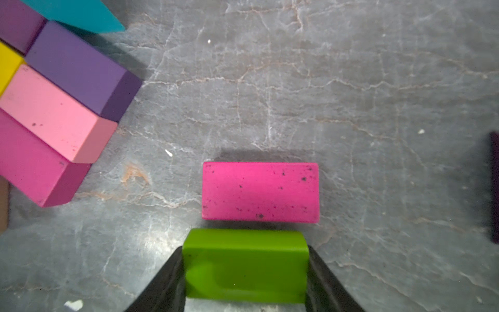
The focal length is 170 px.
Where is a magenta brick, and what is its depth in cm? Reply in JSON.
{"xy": [260, 192], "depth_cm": 9.1}
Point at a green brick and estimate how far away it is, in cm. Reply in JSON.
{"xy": [244, 264], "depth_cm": 8.4}
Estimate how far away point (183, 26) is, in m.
0.115
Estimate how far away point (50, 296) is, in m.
0.109
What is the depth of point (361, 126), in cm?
10.3
